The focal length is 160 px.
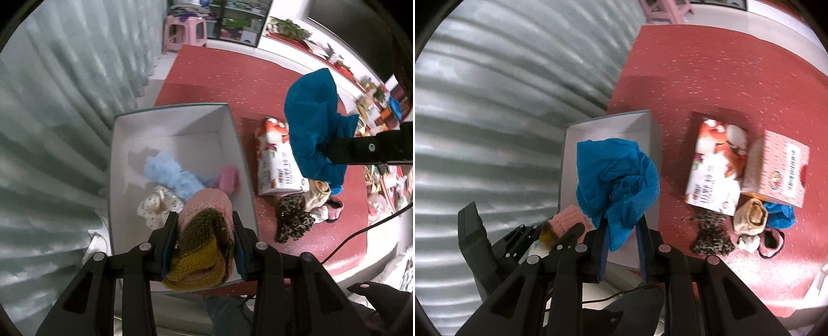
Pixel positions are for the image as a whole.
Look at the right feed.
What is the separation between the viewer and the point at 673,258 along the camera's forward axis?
70mm

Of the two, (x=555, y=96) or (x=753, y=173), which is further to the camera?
(x=555, y=96)

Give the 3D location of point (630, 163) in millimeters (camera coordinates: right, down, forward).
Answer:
(6, -10, 122)

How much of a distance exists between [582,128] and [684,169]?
0.25 metres

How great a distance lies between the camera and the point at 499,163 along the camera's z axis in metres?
0.51

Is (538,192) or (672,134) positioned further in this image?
(538,192)

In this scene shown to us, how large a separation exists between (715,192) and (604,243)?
0.21m

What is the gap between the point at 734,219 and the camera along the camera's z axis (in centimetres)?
23.1

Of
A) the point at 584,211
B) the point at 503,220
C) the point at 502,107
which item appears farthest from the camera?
the point at 503,220

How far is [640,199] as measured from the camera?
107 mm

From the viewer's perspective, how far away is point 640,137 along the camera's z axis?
36.0 centimetres

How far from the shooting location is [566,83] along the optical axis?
2.047 feet

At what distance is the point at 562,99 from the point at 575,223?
64.6cm

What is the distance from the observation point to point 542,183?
2.410ft

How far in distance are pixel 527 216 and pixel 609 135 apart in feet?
2.21

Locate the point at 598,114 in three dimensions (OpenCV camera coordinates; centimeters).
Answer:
(-14.6, -35.9, 87.6)

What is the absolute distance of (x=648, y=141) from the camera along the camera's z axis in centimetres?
25.1
